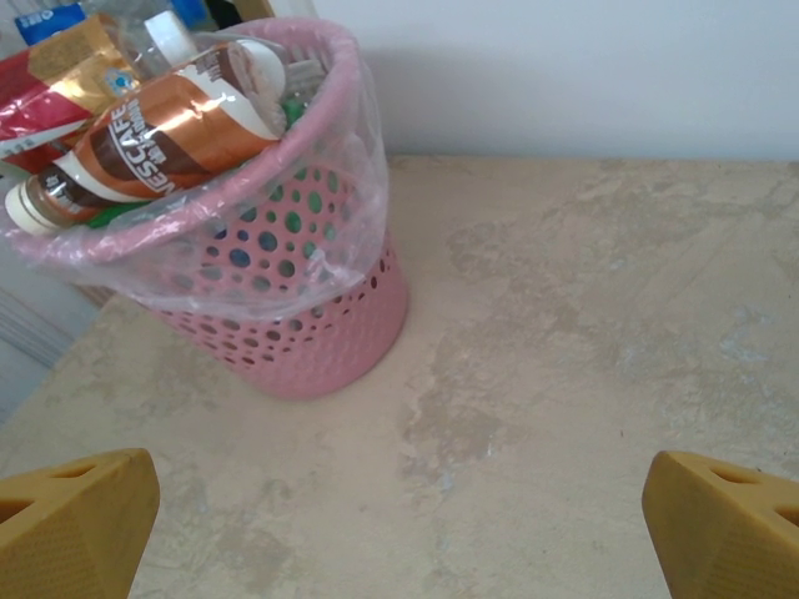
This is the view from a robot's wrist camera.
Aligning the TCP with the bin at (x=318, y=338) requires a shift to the left.
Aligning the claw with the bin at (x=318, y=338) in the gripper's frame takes 6 cm left and 13 cm down.
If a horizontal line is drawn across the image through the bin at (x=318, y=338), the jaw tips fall below it.
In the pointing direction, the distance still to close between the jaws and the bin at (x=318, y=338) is 26 cm.
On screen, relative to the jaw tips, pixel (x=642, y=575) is lower.
